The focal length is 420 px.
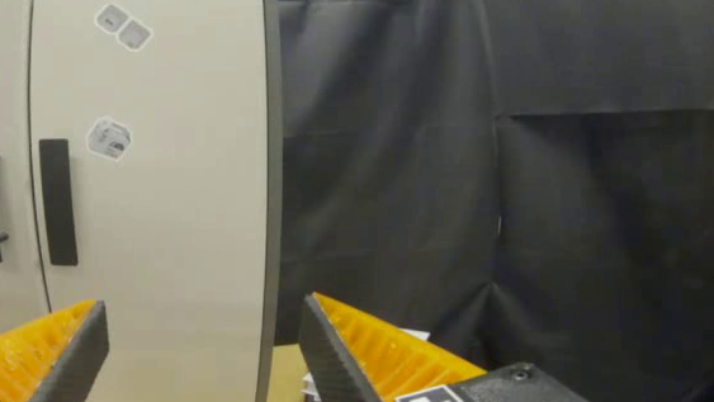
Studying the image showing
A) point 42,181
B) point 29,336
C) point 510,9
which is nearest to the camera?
point 29,336

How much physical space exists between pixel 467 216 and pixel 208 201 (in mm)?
950

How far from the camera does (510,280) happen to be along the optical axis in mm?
1198

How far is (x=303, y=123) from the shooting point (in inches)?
40.74

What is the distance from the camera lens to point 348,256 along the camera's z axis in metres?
1.152

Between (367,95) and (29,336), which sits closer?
(29,336)

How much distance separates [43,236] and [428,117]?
1.011m

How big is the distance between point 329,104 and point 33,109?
2.655 feet

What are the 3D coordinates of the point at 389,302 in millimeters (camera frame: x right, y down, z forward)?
(120, 348, 1224)

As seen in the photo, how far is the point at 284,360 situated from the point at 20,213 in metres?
0.711

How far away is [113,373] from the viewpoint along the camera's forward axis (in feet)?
1.344

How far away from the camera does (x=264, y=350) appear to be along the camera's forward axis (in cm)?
49.4

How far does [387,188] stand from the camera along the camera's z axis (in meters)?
1.141

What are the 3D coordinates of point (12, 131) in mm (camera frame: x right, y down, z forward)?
(-341, -73, 294)

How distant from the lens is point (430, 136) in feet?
3.747

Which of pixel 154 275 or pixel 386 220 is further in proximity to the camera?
pixel 386 220

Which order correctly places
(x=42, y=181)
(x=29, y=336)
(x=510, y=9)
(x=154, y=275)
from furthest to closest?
1. (x=510, y=9)
2. (x=154, y=275)
3. (x=42, y=181)
4. (x=29, y=336)

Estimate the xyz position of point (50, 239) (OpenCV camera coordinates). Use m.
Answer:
(-0.306, 0.056, 0.328)

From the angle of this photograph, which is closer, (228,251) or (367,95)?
(228,251)

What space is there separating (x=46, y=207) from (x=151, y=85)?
0.598 ft

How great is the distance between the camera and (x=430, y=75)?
111.2 cm

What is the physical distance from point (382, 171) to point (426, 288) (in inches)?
17.36

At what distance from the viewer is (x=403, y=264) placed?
120.4cm
